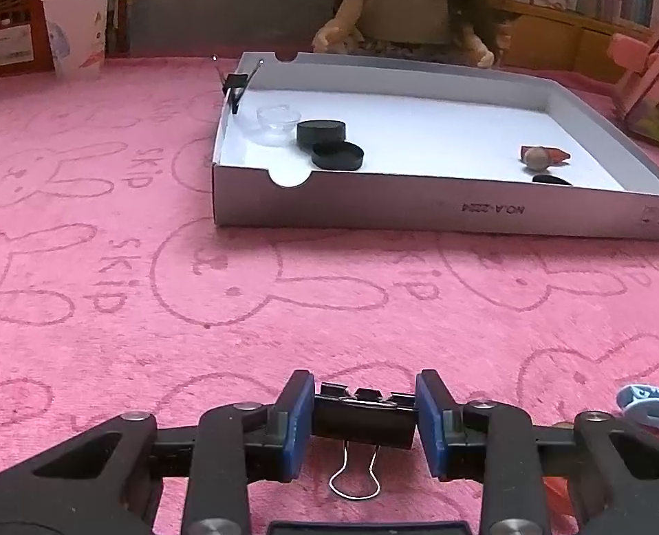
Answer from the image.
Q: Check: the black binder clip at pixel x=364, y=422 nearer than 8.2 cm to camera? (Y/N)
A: N
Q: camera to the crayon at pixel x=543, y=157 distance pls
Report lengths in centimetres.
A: I'd estimate 35.1 cm.
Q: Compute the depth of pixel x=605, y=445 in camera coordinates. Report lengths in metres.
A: Estimated at 0.079 m.
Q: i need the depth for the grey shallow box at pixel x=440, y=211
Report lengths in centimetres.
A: Somewhere near 26.8 cm.
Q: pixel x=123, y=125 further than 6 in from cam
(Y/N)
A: Y
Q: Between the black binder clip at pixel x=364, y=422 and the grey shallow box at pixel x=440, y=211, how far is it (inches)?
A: Roughly 6.2 in.
